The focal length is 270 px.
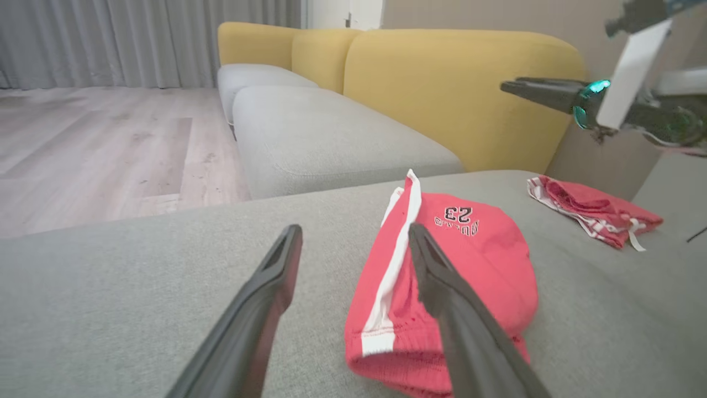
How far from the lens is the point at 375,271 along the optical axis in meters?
0.23

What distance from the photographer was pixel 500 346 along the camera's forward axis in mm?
58

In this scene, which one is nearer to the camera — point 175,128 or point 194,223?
point 194,223

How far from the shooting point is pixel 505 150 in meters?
0.76

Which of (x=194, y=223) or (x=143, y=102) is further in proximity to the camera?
(x=143, y=102)

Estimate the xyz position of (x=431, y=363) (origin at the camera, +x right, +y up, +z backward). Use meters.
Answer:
(0.049, -0.095, -0.167)

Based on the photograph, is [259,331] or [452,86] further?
[452,86]

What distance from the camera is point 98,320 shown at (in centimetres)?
20.6

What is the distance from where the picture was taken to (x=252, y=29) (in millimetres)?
2258

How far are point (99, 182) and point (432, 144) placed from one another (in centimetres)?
131.7

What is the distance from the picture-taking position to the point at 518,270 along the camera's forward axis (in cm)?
26.8

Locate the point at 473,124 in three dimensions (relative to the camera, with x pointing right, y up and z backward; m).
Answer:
(0.353, 0.255, -0.788)

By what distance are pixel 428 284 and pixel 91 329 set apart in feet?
0.86

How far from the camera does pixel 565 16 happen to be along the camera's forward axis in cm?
79.0

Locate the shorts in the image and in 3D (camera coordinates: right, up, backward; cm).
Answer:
(474, 260), at (11.4, -4.7, -25.2)

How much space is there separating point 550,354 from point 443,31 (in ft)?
3.47

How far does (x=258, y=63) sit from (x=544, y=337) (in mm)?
2757

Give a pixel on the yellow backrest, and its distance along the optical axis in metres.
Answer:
[458,94], 0.829 metres

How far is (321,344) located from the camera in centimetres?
20.6
